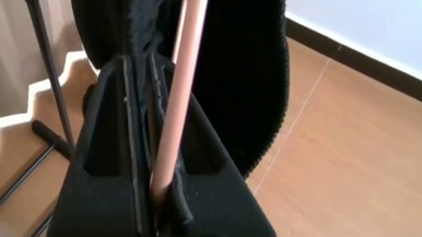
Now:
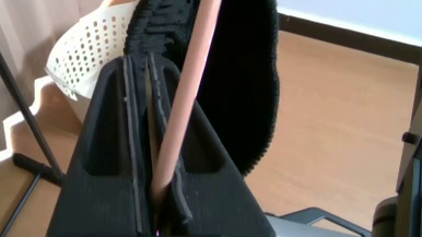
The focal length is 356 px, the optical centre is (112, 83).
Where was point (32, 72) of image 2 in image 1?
[66, 45]
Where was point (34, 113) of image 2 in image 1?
[61, 84]
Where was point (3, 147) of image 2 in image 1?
[24, 111]
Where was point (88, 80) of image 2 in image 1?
hidden
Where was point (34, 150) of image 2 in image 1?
[54, 120]
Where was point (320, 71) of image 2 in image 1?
[360, 109]
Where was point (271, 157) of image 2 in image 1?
[287, 184]
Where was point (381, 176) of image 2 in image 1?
[399, 231]
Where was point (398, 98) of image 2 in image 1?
out of view
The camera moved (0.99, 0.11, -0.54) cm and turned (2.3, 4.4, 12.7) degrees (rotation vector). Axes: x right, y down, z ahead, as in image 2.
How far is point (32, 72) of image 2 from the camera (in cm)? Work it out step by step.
Match in image 1: (66, 45)
Lens distortion: small
Without the rotation = (66, 45) rotated by (-2.3, -4.4, -12.7) degrees = (32, 73)
Shift in y = 73 - 72 = 1 px, too small to triangulate
Estimated depth ~ 134.7 cm
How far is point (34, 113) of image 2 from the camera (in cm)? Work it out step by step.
Match in image 1: (61, 84)
Lens distortion: small
Without the rotation = (61, 84) rotated by (-2.3, -4.4, -12.7) degrees = (36, 113)
Shift in x = 36 - 34 = 2 px, too small to triangulate
Estimated depth ~ 141.4 cm
